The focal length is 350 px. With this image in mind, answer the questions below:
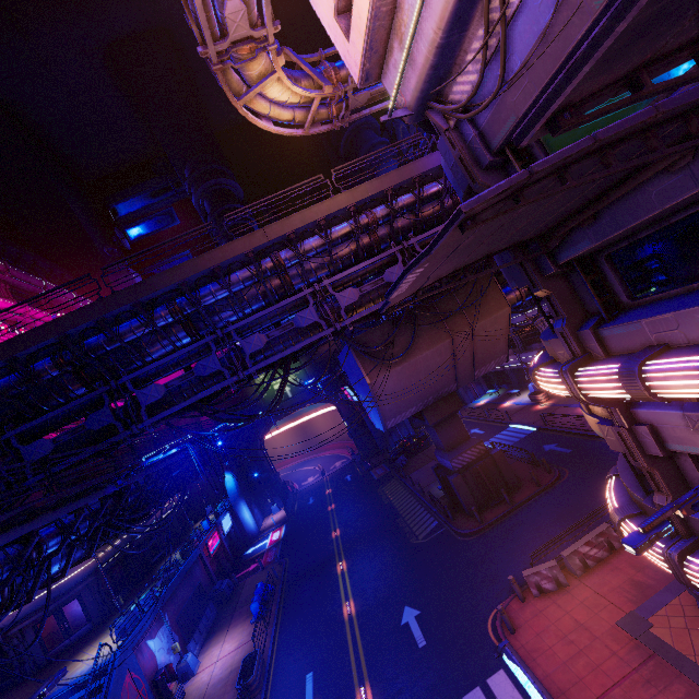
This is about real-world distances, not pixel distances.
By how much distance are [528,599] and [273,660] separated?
47.1 ft

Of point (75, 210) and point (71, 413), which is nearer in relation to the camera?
point (71, 413)

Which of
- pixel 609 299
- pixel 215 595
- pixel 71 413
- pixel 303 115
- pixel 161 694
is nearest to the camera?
pixel 609 299

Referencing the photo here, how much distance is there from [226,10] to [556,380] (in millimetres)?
14787

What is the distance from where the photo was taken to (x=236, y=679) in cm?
1911

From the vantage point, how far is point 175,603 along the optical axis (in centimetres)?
2483

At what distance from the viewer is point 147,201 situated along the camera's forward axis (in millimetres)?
61938

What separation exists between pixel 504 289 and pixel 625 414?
57.6ft

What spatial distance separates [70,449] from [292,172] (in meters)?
69.4

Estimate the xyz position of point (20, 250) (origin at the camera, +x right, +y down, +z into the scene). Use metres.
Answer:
(-43.31, -13.00, 45.97)

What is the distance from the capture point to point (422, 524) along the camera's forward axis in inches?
994

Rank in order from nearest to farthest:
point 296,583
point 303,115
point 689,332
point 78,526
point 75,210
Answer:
point 689,332 → point 78,526 → point 303,115 → point 296,583 → point 75,210

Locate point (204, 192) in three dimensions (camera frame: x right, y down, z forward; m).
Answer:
(-21.09, -22.84, 50.94)

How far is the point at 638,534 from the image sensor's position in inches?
204

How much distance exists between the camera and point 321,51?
16328mm

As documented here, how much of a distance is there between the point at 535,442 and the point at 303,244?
24.7m

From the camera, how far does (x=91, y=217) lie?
6022 centimetres

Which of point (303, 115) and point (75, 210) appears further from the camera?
point (75, 210)

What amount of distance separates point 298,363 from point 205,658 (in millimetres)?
33691

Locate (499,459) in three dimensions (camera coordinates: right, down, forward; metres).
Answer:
(9.97, 7.29, 23.20)

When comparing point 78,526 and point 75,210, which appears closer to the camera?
point 78,526

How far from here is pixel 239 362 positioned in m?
16.1

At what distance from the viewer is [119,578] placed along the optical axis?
2975 centimetres
